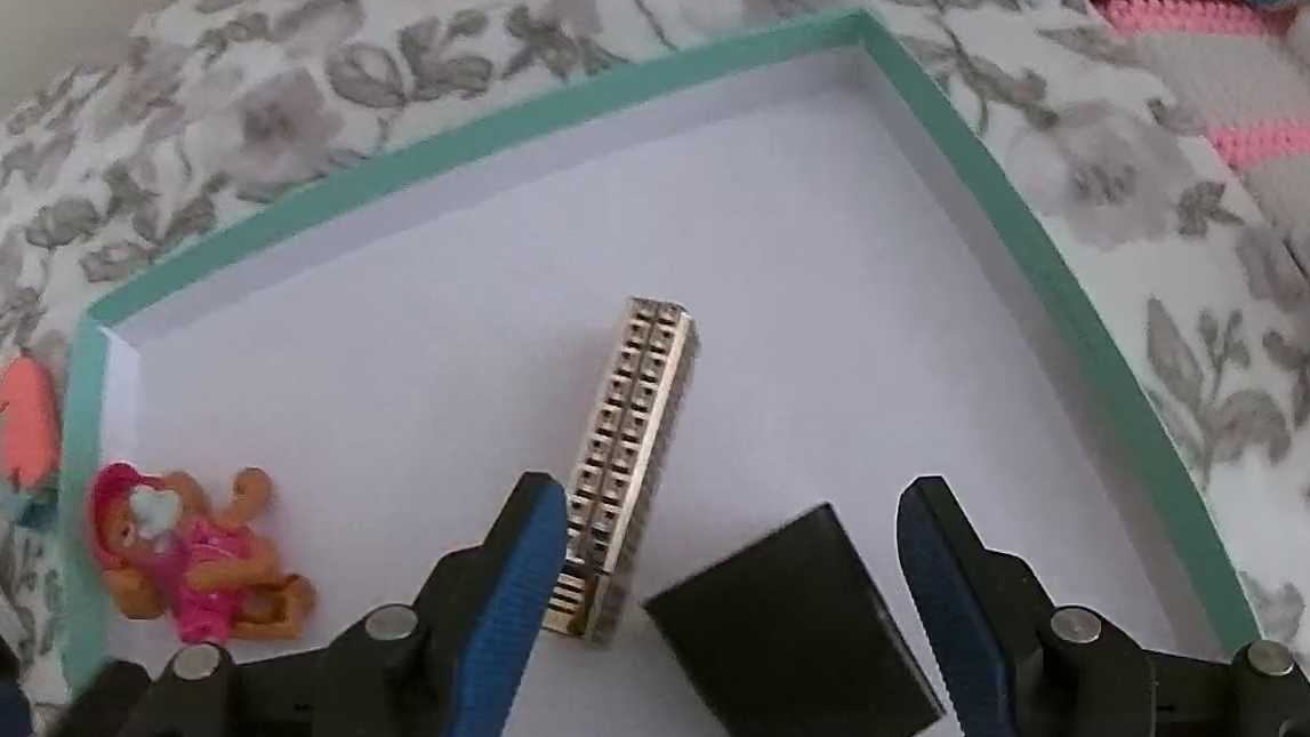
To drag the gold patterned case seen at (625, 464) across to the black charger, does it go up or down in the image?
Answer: Down.
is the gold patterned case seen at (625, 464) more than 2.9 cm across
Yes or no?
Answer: No.
